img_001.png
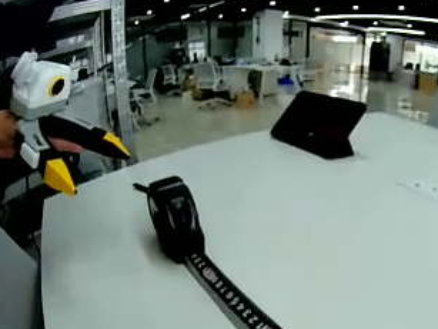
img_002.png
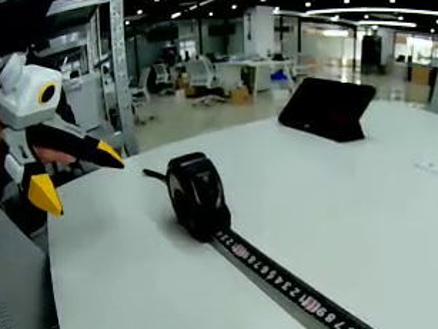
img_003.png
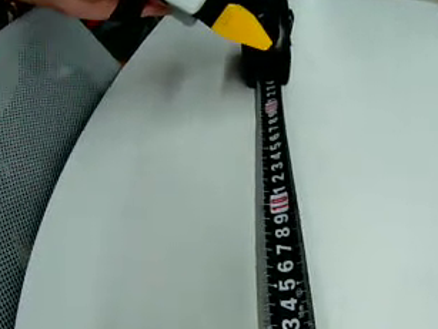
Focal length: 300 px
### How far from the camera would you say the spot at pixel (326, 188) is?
About 183 mm.

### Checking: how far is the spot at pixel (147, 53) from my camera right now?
It's 414 mm away.

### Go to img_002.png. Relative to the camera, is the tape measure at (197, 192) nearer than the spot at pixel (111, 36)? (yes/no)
yes

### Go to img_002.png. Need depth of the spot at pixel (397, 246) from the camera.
Close to 261 mm.

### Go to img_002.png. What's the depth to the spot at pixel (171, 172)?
Close to 338 mm.

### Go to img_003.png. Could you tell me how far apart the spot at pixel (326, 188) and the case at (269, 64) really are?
128 mm or so.

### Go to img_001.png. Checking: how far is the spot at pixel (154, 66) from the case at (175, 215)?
I'd say 5748 mm.

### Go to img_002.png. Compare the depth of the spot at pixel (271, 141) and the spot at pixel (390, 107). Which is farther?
The spot at pixel (390, 107) is deeper.

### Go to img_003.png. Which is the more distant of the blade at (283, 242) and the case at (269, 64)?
It's the case.

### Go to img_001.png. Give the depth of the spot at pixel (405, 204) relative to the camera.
Roughly 395 mm.

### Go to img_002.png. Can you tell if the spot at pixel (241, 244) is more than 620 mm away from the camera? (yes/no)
no

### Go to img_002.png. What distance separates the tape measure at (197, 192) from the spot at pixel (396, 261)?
roughly 212 mm

